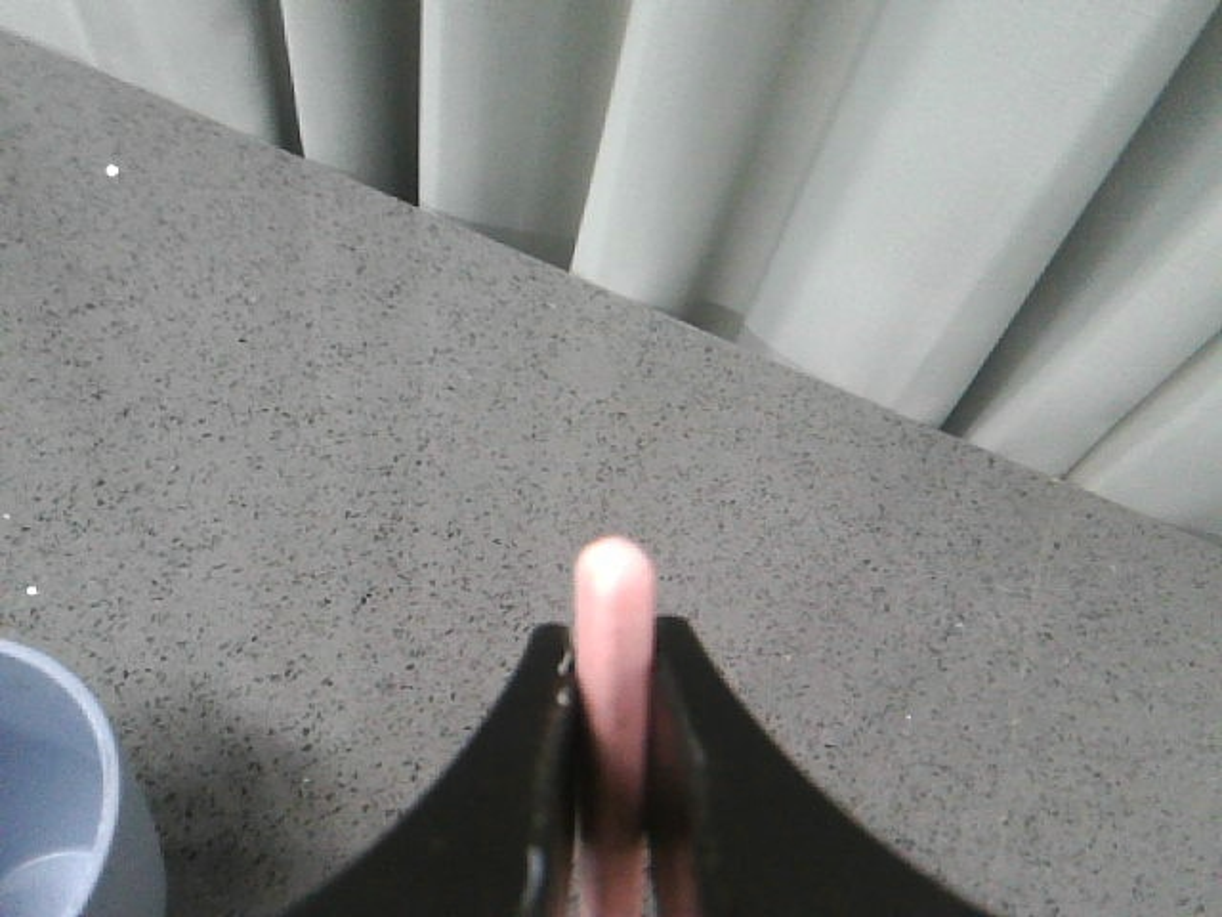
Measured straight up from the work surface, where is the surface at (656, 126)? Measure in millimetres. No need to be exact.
87

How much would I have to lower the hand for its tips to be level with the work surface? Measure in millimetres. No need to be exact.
186

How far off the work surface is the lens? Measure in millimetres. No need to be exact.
296

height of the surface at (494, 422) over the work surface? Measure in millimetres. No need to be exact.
0

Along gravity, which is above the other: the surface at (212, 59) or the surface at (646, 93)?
surface at (646, 93)

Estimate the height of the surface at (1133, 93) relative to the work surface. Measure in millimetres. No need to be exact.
160

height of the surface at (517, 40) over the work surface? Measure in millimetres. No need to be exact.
85

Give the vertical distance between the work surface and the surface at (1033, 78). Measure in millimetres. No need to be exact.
154

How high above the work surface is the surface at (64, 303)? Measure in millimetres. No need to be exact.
0

